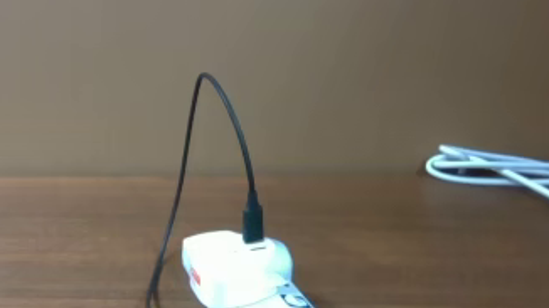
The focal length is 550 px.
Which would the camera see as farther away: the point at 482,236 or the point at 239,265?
the point at 482,236
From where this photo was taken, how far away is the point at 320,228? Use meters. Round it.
roughly 0.54m
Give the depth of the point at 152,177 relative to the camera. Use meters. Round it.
roughly 0.62m
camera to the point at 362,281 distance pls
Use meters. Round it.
roughly 0.46m
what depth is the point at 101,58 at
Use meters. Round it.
roughly 0.57m
